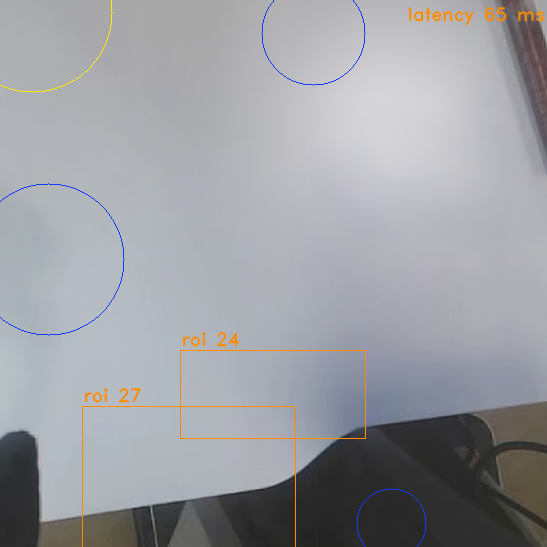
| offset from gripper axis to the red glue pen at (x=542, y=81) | Right by 19.2 cm and up by 5.5 cm. |
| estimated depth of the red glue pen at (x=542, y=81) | 36.0 cm. |
